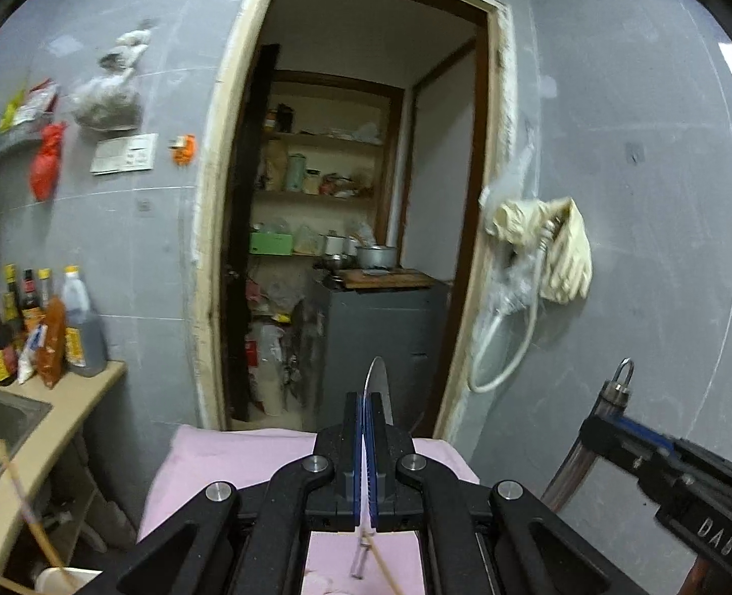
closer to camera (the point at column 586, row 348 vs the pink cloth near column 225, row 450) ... The pink cloth near column 225, row 450.
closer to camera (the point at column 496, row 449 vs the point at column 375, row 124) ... The point at column 496, row 449.
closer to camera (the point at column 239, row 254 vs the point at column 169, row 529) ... The point at column 169, row 529.
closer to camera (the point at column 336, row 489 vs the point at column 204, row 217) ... The point at column 336, row 489.
